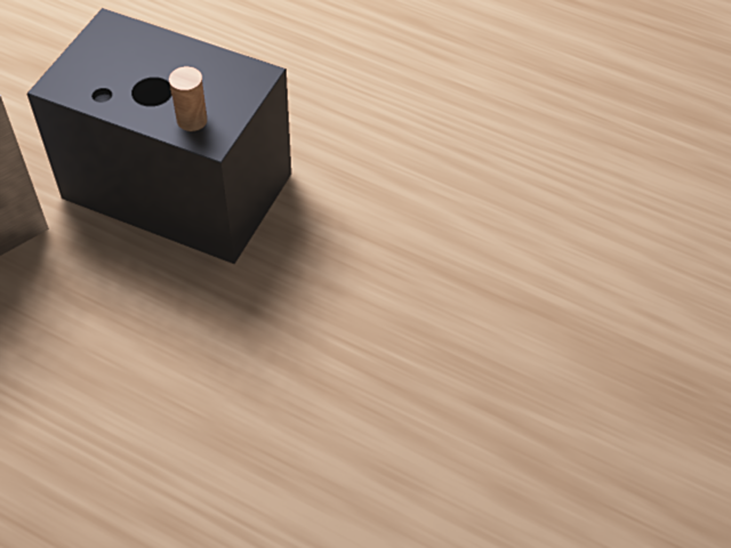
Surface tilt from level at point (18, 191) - 90 degrees
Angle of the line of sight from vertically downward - 35 degrees
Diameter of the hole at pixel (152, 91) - 2.0 cm
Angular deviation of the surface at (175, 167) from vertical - 0 degrees
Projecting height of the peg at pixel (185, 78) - 2.6 cm
